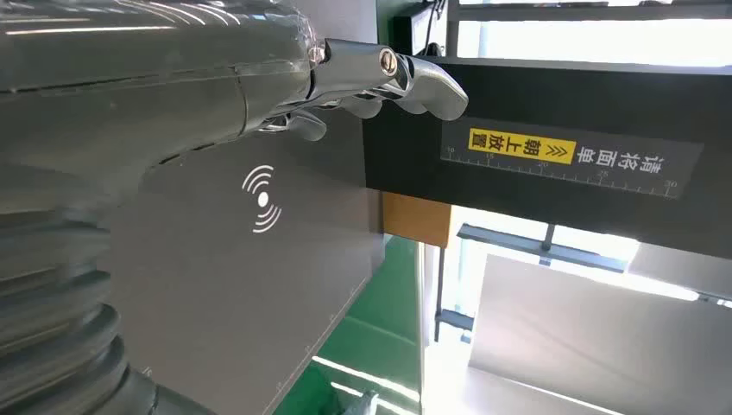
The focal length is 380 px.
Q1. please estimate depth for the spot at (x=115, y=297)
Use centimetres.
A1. Roughly 18.9 centimetres.

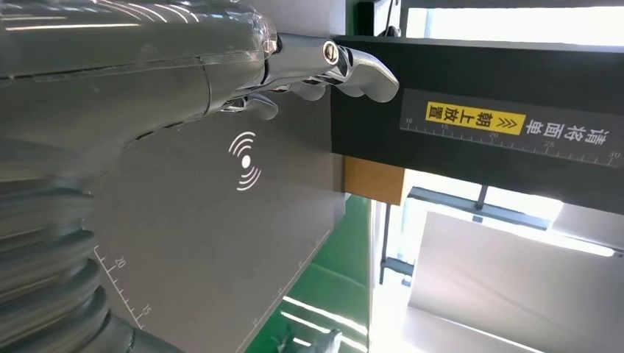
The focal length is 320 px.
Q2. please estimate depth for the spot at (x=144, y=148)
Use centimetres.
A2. Roughly 18.6 centimetres.

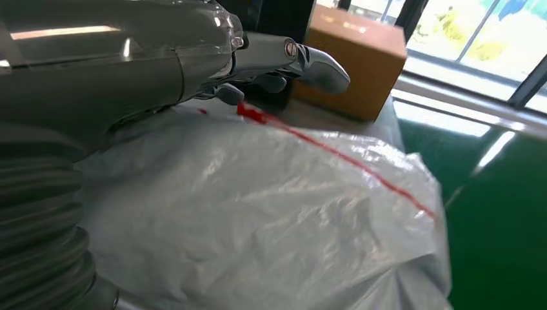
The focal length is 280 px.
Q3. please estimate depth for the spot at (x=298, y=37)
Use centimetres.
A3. Roughly 28.9 centimetres.

